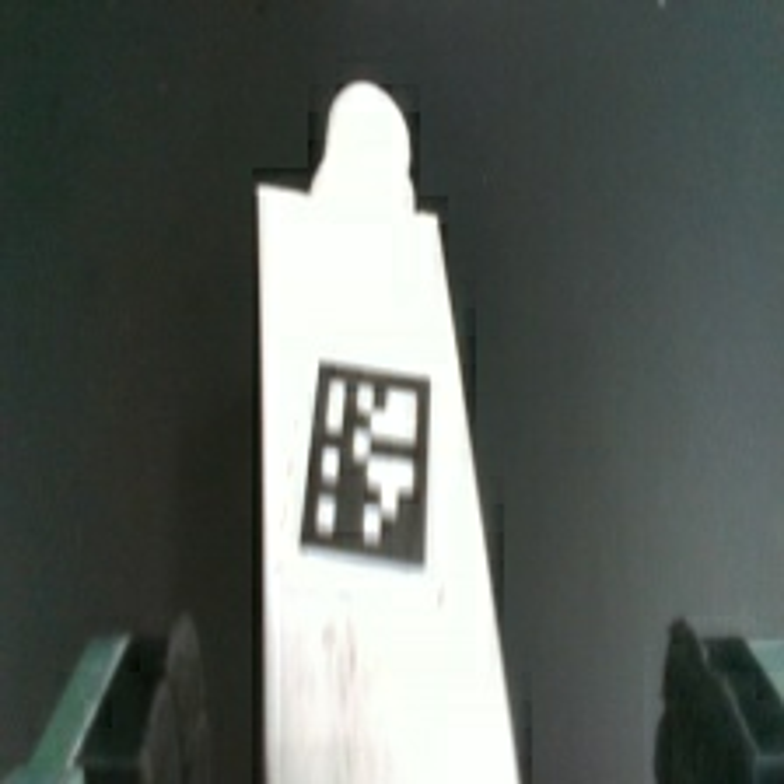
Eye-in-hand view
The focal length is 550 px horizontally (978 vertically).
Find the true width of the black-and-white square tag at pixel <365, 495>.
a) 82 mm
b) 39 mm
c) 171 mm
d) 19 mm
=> d
